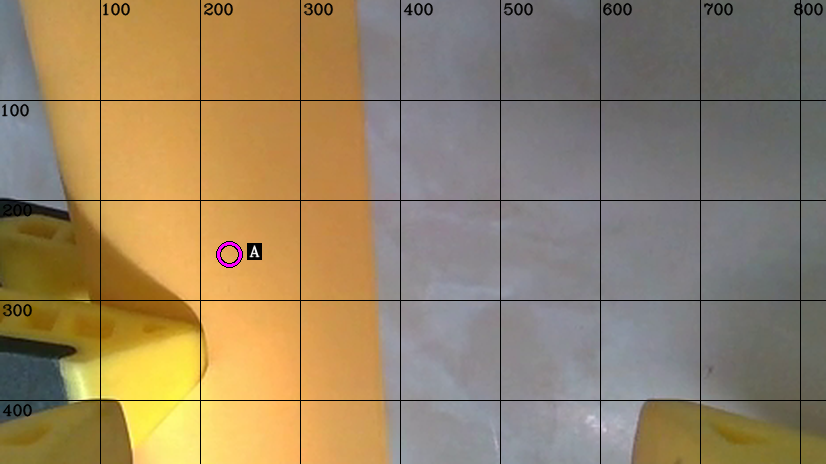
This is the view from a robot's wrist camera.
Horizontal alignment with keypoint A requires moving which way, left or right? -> I'd say left.
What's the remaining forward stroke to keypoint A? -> 7.4 cm forward.
